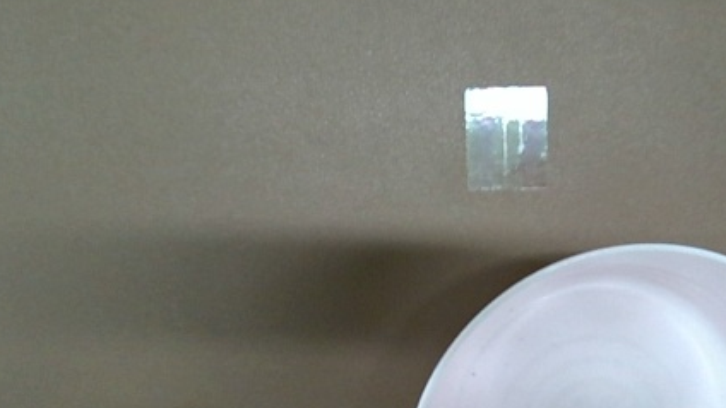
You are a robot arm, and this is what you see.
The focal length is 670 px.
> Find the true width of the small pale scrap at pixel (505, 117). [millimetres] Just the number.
24
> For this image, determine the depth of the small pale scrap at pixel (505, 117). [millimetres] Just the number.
195
